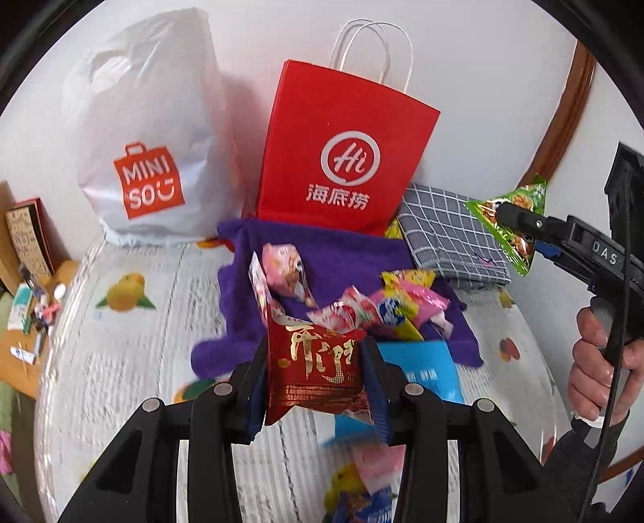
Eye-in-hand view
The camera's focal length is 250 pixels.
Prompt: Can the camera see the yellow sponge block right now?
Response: no

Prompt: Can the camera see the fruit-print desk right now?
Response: yes

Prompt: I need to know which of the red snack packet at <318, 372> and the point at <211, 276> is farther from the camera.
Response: the point at <211, 276>

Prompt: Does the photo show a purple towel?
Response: yes

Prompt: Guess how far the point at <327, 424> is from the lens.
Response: 21.9 cm

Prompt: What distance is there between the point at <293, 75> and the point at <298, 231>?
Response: 22.9 cm

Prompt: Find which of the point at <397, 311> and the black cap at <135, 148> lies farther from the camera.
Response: no black cap in view

